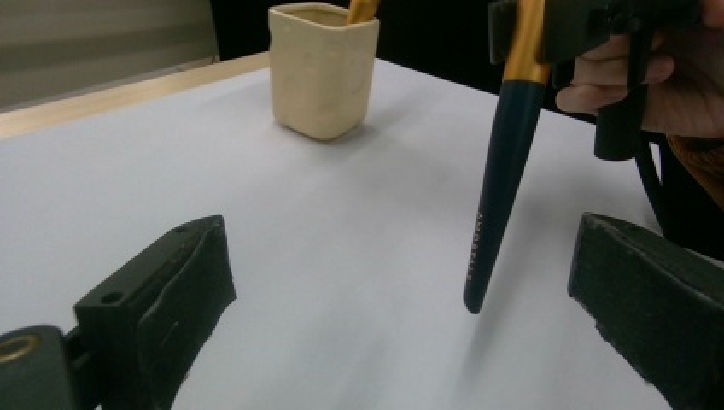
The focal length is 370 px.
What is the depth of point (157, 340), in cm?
6.4
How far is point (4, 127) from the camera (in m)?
0.35
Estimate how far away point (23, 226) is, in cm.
23.5
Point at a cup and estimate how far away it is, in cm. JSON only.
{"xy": [323, 50], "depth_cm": 31.1}
